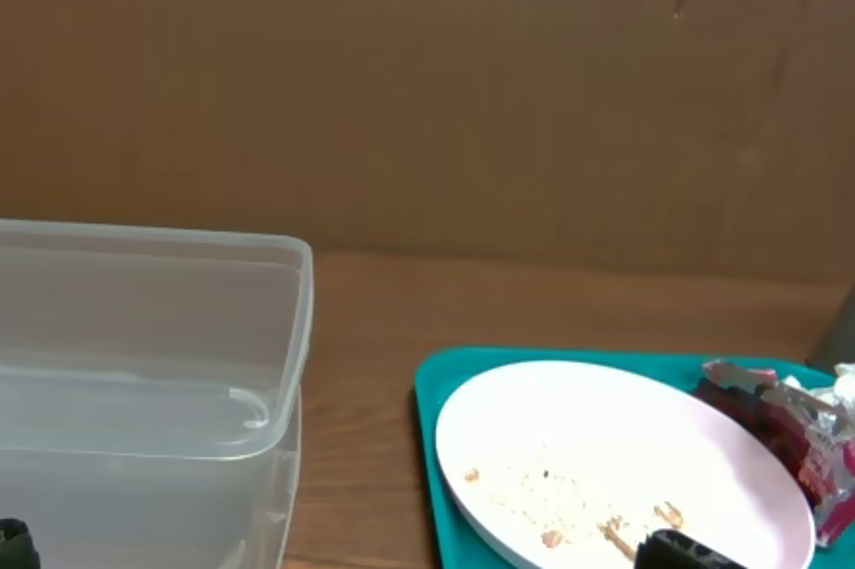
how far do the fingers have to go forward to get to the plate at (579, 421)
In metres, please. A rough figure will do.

0.25 metres.

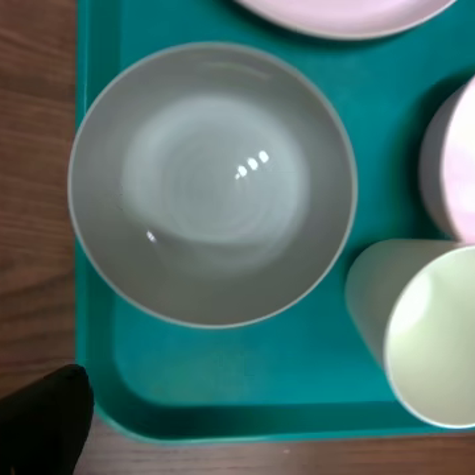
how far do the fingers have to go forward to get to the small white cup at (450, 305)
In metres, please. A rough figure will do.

0.12 metres.

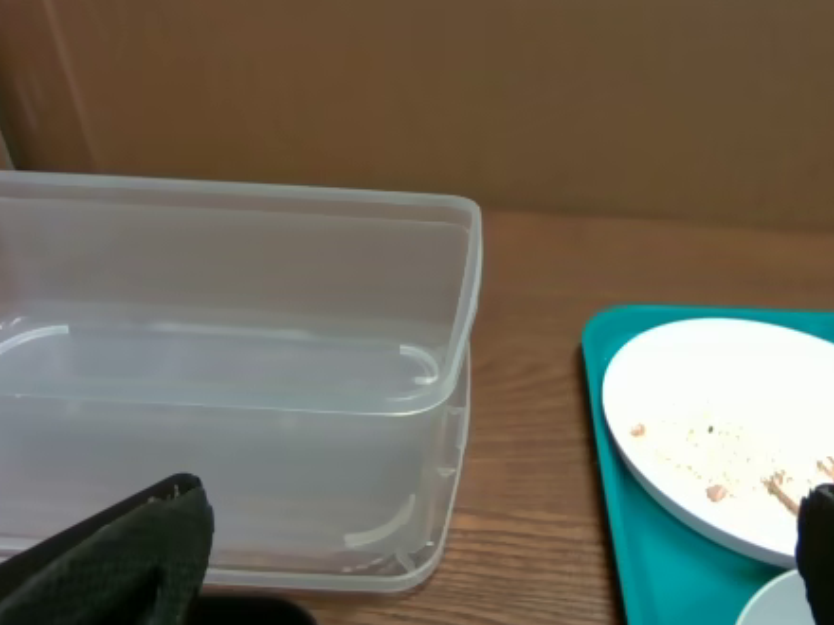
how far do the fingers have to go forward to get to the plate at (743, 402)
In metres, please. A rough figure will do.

0.23 metres.

